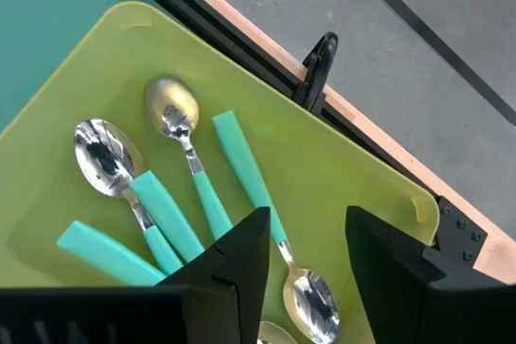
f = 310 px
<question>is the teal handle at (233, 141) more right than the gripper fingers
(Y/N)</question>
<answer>N</answer>
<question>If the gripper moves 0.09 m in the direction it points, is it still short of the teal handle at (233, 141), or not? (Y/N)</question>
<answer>Y</answer>
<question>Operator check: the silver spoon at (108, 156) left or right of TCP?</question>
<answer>My answer: left.</answer>
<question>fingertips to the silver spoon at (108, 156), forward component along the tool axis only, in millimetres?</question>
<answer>99 mm forward.</answer>
